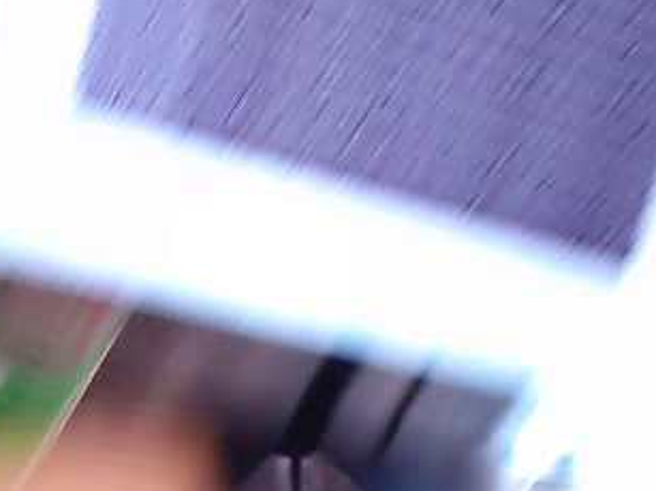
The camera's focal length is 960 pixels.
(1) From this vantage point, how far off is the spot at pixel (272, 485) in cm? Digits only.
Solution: 11.9
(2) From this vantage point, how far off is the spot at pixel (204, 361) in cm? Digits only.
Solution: 55.0
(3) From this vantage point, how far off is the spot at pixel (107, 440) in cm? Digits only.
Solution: 55.0
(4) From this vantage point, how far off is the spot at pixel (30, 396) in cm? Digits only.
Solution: 51.8
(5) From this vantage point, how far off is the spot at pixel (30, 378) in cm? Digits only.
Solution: 51.6
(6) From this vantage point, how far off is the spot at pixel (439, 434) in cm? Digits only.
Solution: 61.0
